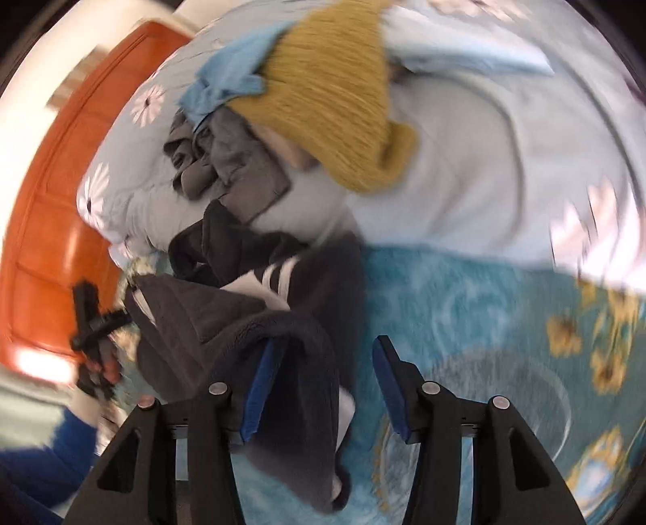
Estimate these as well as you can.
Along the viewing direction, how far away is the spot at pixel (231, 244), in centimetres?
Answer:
21.8 centimeters
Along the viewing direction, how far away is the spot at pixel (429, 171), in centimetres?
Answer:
13.7 centimeters
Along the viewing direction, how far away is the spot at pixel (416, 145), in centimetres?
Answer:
13.8 centimeters
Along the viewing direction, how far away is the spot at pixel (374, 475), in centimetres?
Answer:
14.4 centimeters
